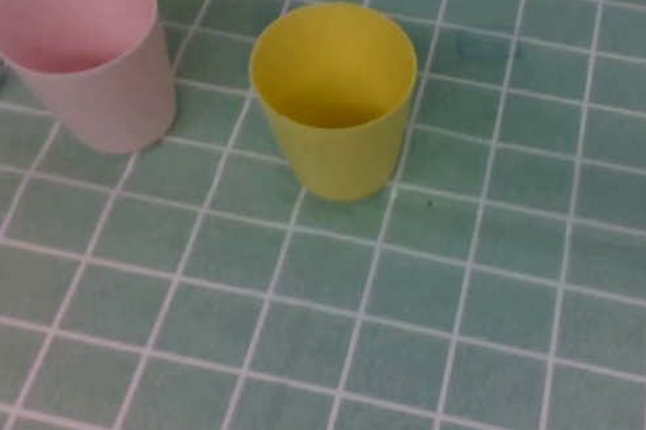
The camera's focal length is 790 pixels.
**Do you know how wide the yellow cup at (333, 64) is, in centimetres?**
7.6 cm.

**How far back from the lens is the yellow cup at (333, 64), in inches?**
16.6 in.

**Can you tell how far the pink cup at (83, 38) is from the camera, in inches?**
17.0 in.

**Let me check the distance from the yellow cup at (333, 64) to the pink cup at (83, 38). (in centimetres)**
13.7 cm.

